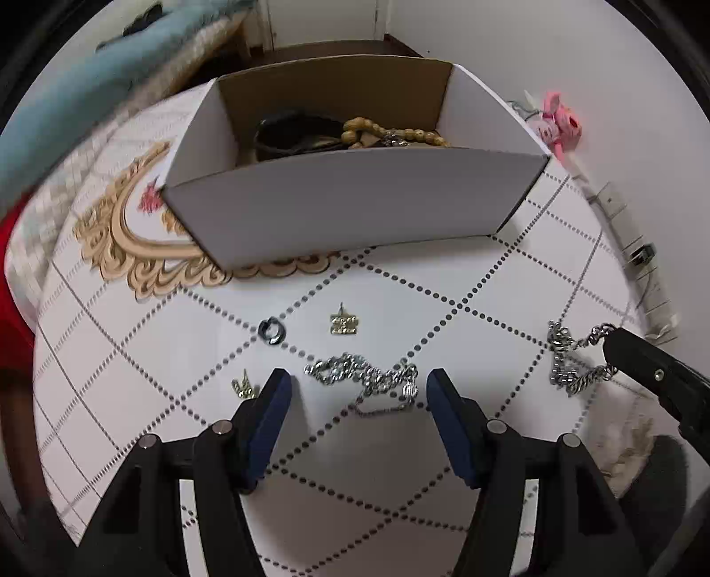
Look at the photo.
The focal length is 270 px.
I need the actual distance from the point at column 482, row 455 to the point at column 221, row 219, not the on-screen one. Give it in centimeters. Reply in plain English.

Straight-line distance, the point at column 482, row 455 to the point at column 221, row 219: 13.1 cm.

What depth does the camera see the point at column 482, row 455 at? Give it in centimeters. Reply in plain English.

The z-distance from the camera to the point at column 482, row 455 is 6.5 cm.

how far away is the point at column 340, row 441 from the camera in this shot
Give it in centimeters. Reply in plain English.

From the lens, the point at column 340, row 441 is about 11.5 cm away.

What's the range from the camera to the point at column 221, row 219? Give it in centimeters. Reply in plain English.

Seen from the camera, the point at column 221, row 219 lies at a depth of 10.4 cm.

what is distance of the point at column 513, row 237 to the camera
Give it in centimeters. Reply in plain English.

The distance between the camera and the point at column 513, row 237 comes out to 16.1 cm.

How far away from the viewer does the point at column 401, row 415 sit? Give it in centimeters. Reply in plain English.

In camera coordinates, the point at column 401, row 415 has a depth of 12.1 cm.

How far does the camera sit from the point at column 355, row 458? Give it in centimeters. Reply in plain English.

The point at column 355, row 458 is at a depth of 11.2 cm.

